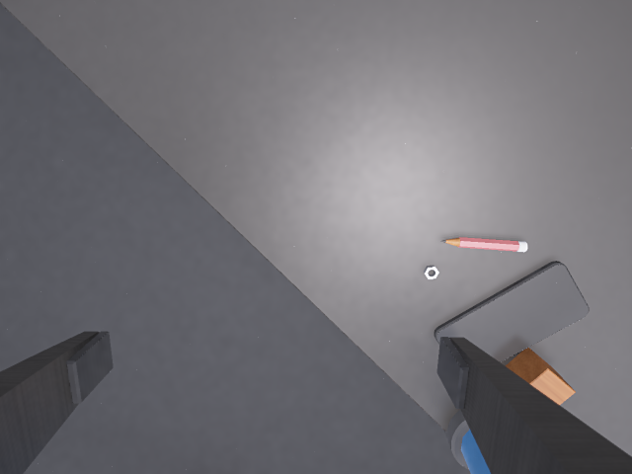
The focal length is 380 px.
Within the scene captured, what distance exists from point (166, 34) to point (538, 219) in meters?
0.41

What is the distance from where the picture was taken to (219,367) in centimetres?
144.9

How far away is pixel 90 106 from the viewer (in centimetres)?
120.5

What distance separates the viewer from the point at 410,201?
389 mm

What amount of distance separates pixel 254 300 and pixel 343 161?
1.06m

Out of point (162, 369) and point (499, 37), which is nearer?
point (499, 37)

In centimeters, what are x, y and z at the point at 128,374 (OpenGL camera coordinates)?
(-72.3, -53.2, -146.9)

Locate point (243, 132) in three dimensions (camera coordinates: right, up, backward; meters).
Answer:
(-0.072, 0.103, -0.375)

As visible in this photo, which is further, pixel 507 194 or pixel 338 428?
pixel 338 428

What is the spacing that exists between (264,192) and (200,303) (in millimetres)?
1092

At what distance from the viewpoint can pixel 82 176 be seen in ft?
4.15

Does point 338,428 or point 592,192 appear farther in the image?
point 338,428

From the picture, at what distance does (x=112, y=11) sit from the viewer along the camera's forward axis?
35.0 cm

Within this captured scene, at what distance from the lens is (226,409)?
4.918ft

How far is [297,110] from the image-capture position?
368 mm

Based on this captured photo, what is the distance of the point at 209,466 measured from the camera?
62.13 inches

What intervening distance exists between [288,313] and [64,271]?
0.81m

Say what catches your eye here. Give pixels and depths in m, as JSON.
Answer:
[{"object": "phone", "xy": [520, 313], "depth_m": 0.409}, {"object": "block", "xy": [540, 375], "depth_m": 0.390}, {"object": "nut", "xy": [433, 275], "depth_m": 0.406}, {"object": "pencil", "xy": [488, 244], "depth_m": 0.388}]
